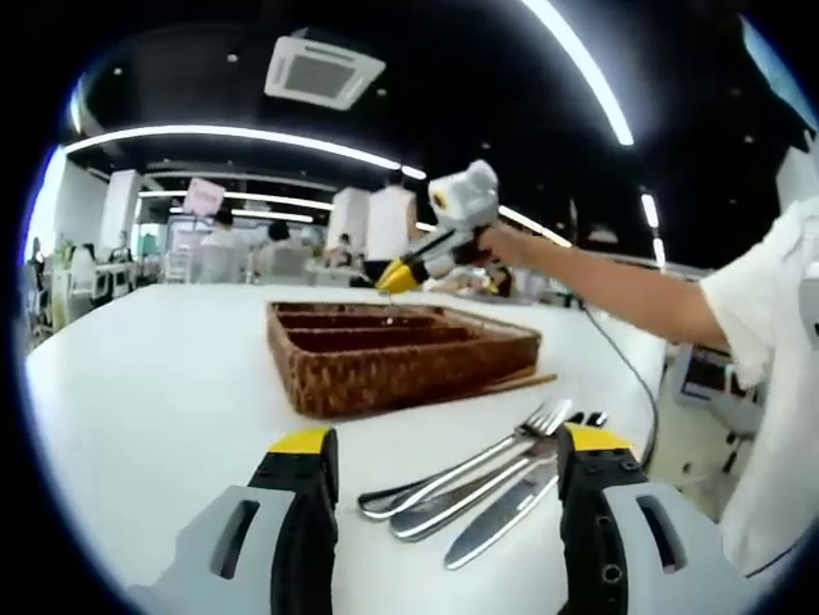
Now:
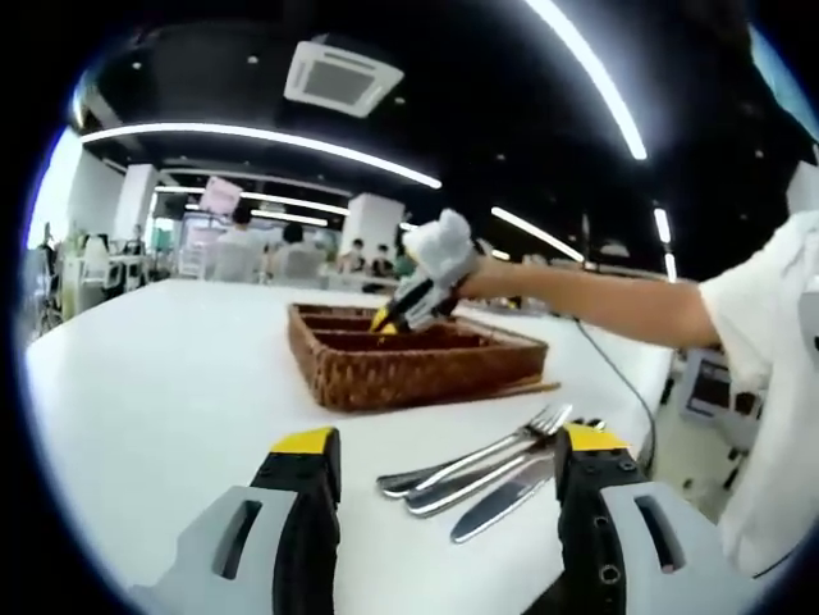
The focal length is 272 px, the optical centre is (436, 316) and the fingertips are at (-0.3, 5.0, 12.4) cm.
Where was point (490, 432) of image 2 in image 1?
[485, 434]
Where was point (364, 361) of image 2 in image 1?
[340, 362]
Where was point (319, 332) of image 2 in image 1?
[296, 331]
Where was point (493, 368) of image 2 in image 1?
[483, 362]
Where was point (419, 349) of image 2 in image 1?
[401, 345]
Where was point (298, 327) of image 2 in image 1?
[275, 328]
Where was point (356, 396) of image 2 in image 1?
[335, 400]
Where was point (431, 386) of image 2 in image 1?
[417, 384]
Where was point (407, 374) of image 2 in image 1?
[391, 372]
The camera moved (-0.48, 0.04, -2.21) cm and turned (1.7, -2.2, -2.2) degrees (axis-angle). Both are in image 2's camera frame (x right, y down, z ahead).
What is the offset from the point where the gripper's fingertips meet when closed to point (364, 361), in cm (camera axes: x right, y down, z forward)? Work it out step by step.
Same point in image 1: (340, 362)
Lens distortion: small
Corrected for the turn = (340, 362) rotated by (-1.7, 2.2, 2.2) degrees = (349, 366)
Shift in x = 349 - 364 = -15 px
Pixels from centre = 349 - 436 = -87 px
Depth = (focal length · move right - pixels from centre · move ahead) / shift = (272 · (-0.48) - (-87) · (-2.21)) / (-15) = (-130.56 - 192.27) / (-15) = -322.83 / (-15) = 21.5 cm
Right of the camera ≈ -6.0 cm
Down from the camera ≈ 3.8 cm
From the fingertips = (right, down, depth) - fingertips = (-6.0, 3.8, 21.5) - (-0.3, 5.0, 12.4) = (-5.7, -1.2, 9.1) cm
Would closing now pinch that exact spot? no
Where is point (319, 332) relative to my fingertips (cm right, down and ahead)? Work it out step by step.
Same point in image 1: (296, 331)
Lens distortion: too large to triangulate
Estimated depth ≈ 27.1 cm
Right of the camera ≈ -12.6 cm
Down from the camera ≈ 1.8 cm
From the fingertips = (right, down, depth) - fingertips = (-12.6, 1.8, 27.1) - (-0.3, 5.0, 12.4) = (-12.3, -3.2, 14.7) cm
Would closing now pinch that exact spot? no
